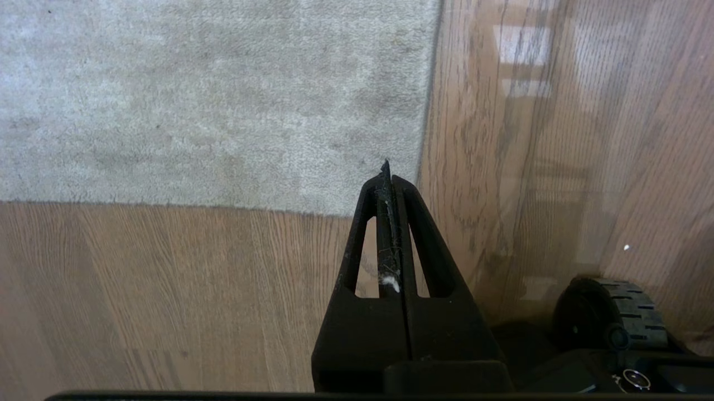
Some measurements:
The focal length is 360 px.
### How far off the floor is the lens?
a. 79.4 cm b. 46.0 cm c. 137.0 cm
b. 46.0 cm

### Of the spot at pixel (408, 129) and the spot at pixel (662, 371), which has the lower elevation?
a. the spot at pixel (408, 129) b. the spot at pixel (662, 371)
a. the spot at pixel (408, 129)

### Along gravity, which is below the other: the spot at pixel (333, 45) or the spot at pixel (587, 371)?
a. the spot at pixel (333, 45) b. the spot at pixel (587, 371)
a. the spot at pixel (333, 45)

